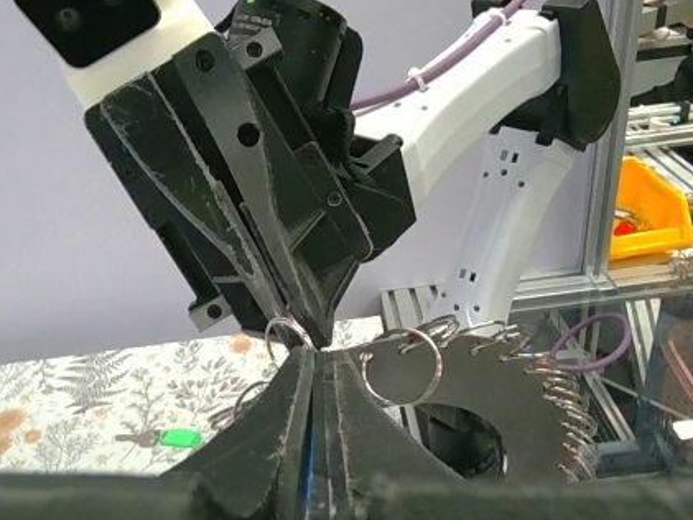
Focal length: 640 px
the depth at the spot at (390, 201)?

36.7 centimetres.

the depth at the spot at (96, 214)?

82.3 centimetres.

the depth at the spot at (89, 287)?

87.1 centimetres.

the depth at the spot at (275, 88)?

25.5 centimetres.

the depth at the spot at (344, 305)?

92.4 centimetres.

the depth at the spot at (157, 53)?

24.2 centimetres.

